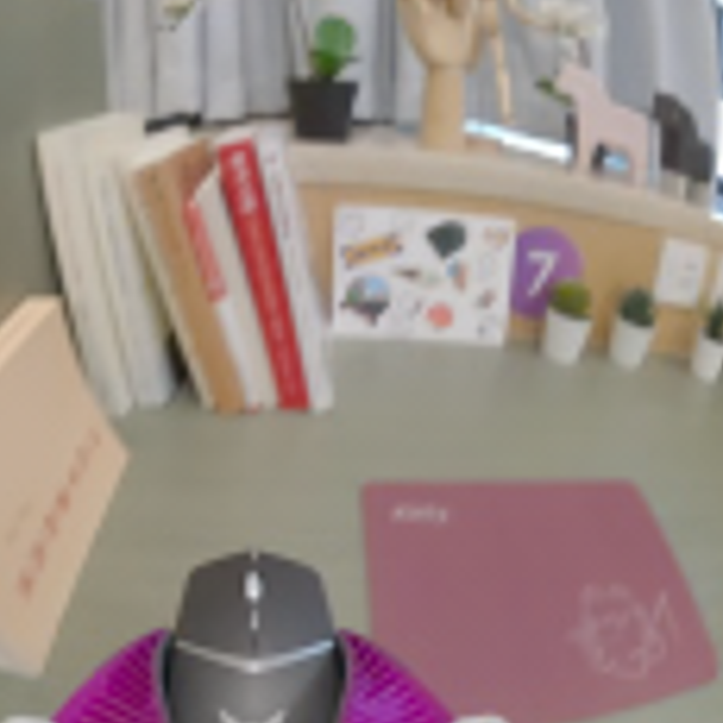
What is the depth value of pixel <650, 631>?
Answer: Somewhere near 318 mm.
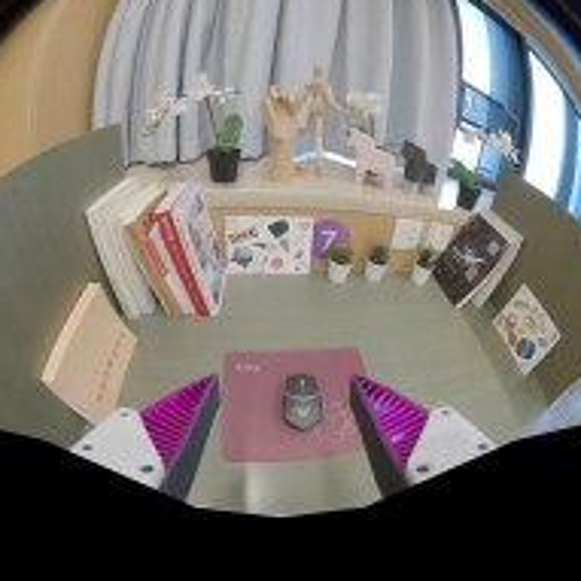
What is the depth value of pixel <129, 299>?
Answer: Somewhere near 501 mm.
